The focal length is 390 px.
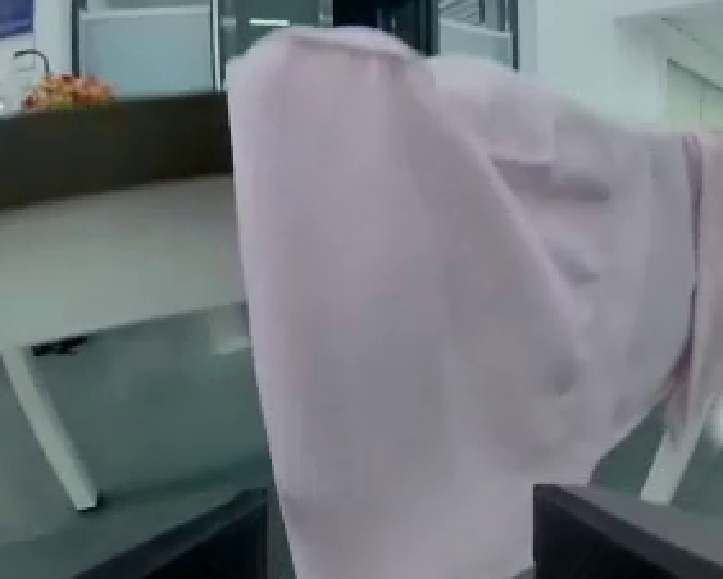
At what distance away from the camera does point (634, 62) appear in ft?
10.894

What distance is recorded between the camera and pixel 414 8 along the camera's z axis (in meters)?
2.756

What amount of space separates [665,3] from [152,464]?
15.951 feet

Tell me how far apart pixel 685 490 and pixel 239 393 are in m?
1.555

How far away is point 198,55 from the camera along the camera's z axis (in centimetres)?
232.9

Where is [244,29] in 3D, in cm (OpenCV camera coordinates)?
(-82.2, -177.0, 235.5)

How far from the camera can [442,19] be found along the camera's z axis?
9.400ft

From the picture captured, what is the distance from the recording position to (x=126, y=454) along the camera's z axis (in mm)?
1048

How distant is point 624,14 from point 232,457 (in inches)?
187.07

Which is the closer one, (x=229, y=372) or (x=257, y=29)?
(x=229, y=372)

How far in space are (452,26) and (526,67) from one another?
0.764 m

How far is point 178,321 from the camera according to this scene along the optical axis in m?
2.016

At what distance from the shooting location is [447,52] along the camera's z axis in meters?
2.952

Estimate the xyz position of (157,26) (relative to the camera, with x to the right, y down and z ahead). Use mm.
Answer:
(-1374, -1729, 2178)

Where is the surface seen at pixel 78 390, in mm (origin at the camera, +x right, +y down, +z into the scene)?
(-1160, 401, 1392)

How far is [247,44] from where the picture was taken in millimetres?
2394

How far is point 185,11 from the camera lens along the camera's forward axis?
2207 mm

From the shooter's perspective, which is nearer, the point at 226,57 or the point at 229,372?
the point at 229,372

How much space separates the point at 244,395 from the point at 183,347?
56.0 cm

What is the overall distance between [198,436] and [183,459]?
109 mm
